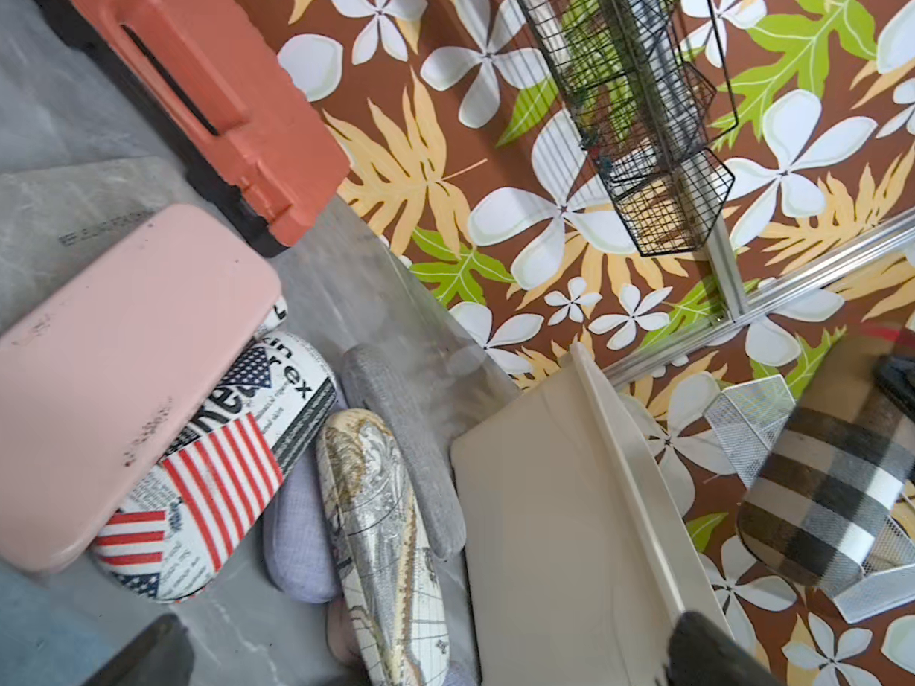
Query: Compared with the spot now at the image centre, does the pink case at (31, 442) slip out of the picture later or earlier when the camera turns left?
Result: Later.
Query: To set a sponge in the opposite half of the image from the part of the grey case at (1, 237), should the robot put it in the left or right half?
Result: Right.
